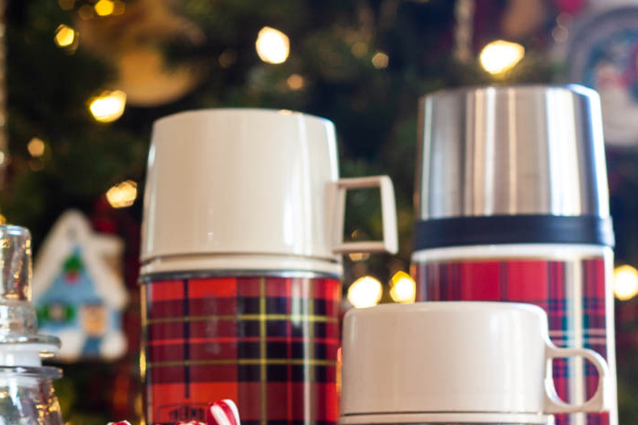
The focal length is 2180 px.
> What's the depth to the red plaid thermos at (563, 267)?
Close to 95.5 cm.
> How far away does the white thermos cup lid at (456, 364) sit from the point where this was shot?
Maybe 85.9 cm.
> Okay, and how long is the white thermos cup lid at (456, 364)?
I'd guess 10.5 cm.
